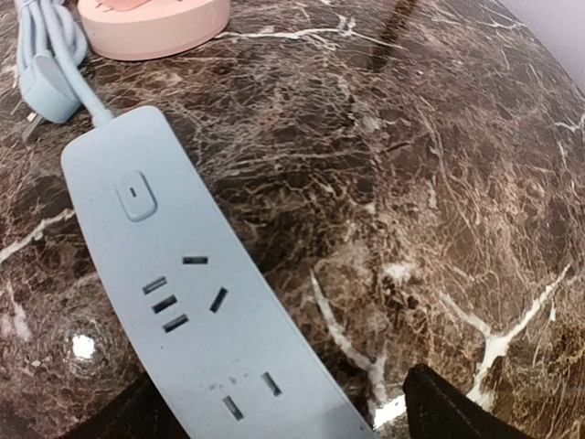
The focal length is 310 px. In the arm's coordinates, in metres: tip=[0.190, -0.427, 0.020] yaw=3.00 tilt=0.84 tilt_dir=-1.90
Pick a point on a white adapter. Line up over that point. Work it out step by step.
White adapter: at (228, 360)
Where the gripper would land: (292, 387)
Offset right in the picture: about -0.021 m
Offset up in the picture: about 0.009 m
Picture right, in the arm's axes = (cos(yaw), sin(yaw)) = (cos(3.00), sin(3.00)) = (-0.990, 0.141)
Picture up, in the arm's axes = (-sin(yaw), cos(yaw)) = (-0.141, -0.990)
Move = offset right * picture right + offset up * picture up = -0.021 * (-0.990, 0.141) + 0.009 * (-0.141, -0.990) = (0.020, -0.012) m
Target = tip + move = (0.190, -0.427) + (0.020, -0.012) = (0.210, -0.439) m
Length of the move = sqrt(0.020^2 + (-0.012)^2) = 0.023 m
Lined up to begin with (within 0.02 m)? 0.023 >= 0.02, so no
